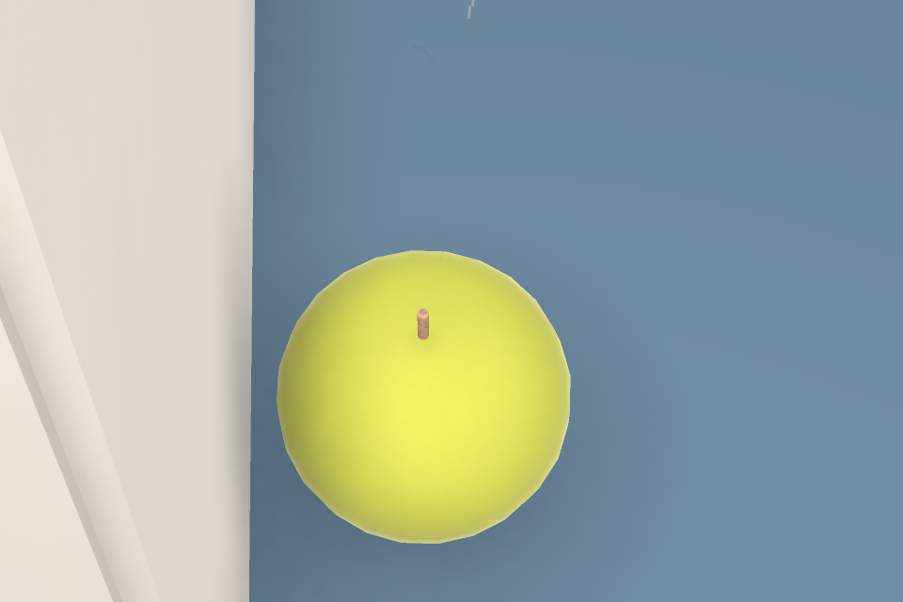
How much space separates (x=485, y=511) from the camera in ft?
1.550

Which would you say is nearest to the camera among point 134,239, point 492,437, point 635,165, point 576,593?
point 134,239

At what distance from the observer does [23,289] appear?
234 millimetres

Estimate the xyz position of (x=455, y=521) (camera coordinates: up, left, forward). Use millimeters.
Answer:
(-50, -1, 472)

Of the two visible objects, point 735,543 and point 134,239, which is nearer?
point 134,239

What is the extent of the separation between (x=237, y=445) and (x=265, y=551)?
0.127ft

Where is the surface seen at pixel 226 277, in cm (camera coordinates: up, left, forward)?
(0.5, 4.9, 46.2)

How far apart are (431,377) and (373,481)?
27mm

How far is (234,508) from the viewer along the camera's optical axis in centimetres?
46.7

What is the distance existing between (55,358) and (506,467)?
227 mm

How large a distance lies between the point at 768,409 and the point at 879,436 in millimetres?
28

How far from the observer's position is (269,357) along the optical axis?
1.741ft

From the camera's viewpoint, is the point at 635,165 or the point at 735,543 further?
the point at 635,165

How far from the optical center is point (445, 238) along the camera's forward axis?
0.547 m

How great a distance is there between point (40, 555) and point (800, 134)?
317 millimetres

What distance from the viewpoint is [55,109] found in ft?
0.780

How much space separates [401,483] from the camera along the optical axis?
462 millimetres

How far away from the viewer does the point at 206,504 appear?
402 millimetres

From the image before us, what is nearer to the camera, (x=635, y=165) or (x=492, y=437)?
(x=492, y=437)

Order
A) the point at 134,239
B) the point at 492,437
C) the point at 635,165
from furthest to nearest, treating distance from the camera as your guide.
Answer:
the point at 635,165, the point at 492,437, the point at 134,239

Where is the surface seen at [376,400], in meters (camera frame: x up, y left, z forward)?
(-0.022, 0.016, 0.460)

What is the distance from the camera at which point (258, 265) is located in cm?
54.3

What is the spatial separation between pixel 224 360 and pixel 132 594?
13.4cm
